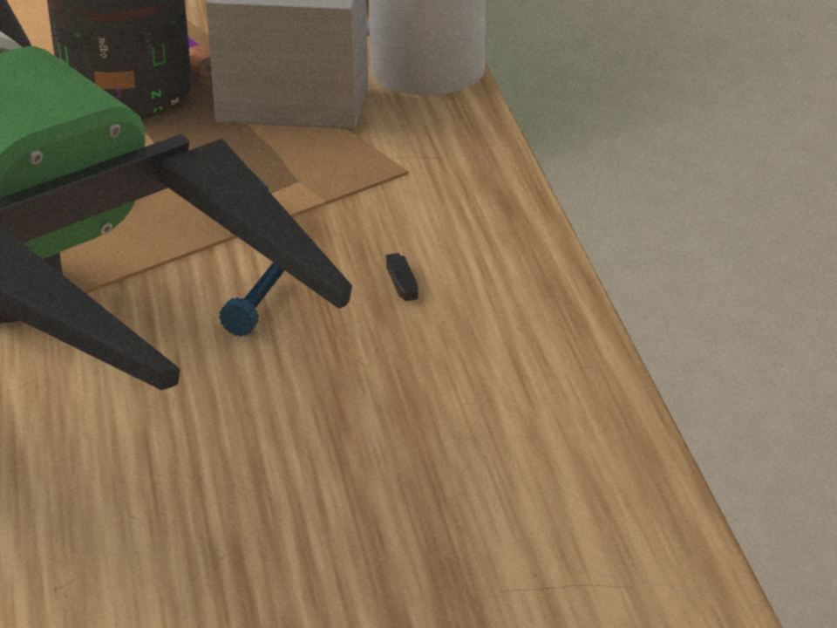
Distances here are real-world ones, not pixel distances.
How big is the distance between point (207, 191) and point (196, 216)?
0.382 meters

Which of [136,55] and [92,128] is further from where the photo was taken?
[136,55]

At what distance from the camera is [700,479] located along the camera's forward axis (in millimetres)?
861

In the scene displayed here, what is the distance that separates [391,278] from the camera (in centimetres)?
99.9

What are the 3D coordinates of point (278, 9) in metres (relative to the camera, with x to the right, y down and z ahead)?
(-0.081, -0.177, 1.094)

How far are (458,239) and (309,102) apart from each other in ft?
0.502

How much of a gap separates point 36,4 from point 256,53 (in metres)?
0.243

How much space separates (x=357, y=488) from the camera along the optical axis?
0.858 m

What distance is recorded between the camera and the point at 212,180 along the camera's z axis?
0.678m

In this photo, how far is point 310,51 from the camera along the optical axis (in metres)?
1.107

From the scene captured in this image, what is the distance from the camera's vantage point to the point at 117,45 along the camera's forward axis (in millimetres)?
1109

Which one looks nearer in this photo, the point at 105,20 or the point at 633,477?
the point at 633,477

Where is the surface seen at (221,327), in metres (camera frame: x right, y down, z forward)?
(-0.101, 0.007, 0.965)

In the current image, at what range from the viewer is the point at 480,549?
82.2 cm

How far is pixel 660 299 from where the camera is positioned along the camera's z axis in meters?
2.454

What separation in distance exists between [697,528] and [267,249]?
274 millimetres

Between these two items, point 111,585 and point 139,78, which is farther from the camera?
point 139,78

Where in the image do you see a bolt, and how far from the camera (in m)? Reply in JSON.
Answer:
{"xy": [244, 309], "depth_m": 0.947}
